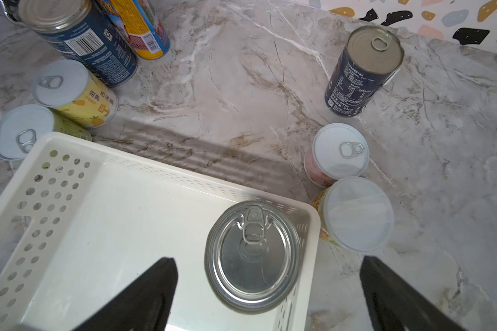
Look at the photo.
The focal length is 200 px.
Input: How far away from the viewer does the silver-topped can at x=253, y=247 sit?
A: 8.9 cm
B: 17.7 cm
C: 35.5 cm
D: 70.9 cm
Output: B
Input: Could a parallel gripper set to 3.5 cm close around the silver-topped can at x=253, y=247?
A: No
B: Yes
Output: A
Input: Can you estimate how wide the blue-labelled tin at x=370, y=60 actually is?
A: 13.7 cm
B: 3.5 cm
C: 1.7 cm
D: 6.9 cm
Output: D
